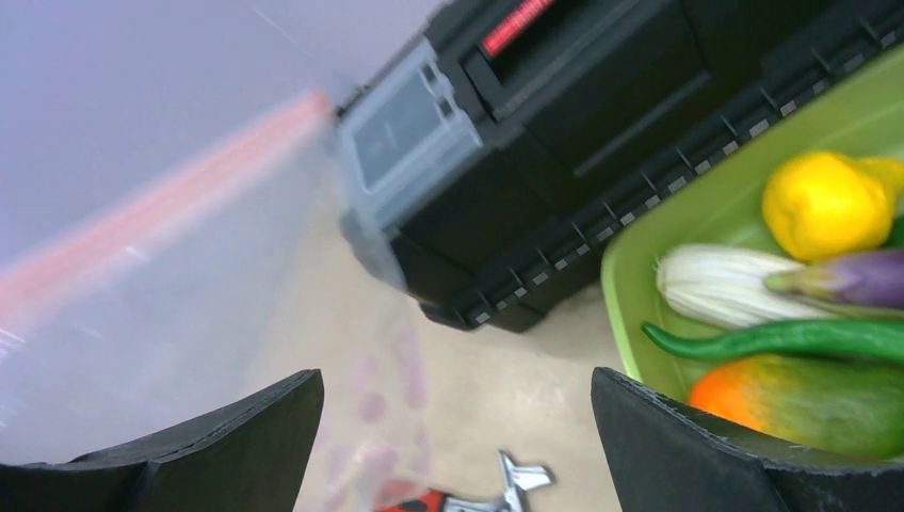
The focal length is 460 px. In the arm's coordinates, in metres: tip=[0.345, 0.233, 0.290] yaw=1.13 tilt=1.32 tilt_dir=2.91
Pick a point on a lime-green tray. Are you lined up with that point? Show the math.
Lime-green tray: at (849, 122)
Where the gripper would land if lowered straight down: (687, 452)
Error right in the image ≈ 0.159 m
Error up in the image ≈ 0.184 m
Image right, in the arm's axes = (cos(yaw), sin(yaw)) = (cos(1.13), sin(1.13)) = (0.427, 0.904)
Image up, in the arm's axes = (-sin(yaw), cos(yaw)) = (-0.904, 0.427)
Move = error right × image right + error up × image up = 0.159 × (0.427, 0.904) + 0.184 × (-0.904, 0.427) = (-0.098, 0.222) m
Goal = tip + move = (0.345, 0.233) + (-0.098, 0.222) = (0.247, 0.455) m
Length of the move = √((-0.098)² + 0.222²) = 0.243 m
Lined up (within 0.02 m)? 0.243 ≥ 0.02, so no
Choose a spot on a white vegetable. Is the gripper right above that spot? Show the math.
White vegetable: at (710, 274)
Where the gripper would land if lowered straight down: (687, 452)
Error right in the image ≈ 0.053 m
Error up in the image ≈ 0.108 m
Image right, in the arm's axes = (cos(yaw), sin(yaw)) = (cos(1.13), sin(1.13)) = (0.427, 0.904)
Image up, in the arm's axes = (-sin(yaw), cos(yaw)) = (-0.904, 0.427)
Move = error right × image right + error up × image up = 0.053 × (0.427, 0.904) + 0.108 × (-0.904, 0.427) = (-0.075, 0.094) m
Goal = tip + move = (0.345, 0.233) + (-0.075, 0.094) = (0.270, 0.327) m
Length of the move = √((-0.075)² + 0.094²) = 0.120 m
Lined up (within 0.02 m)? 0.120 ≥ 0.02, so no
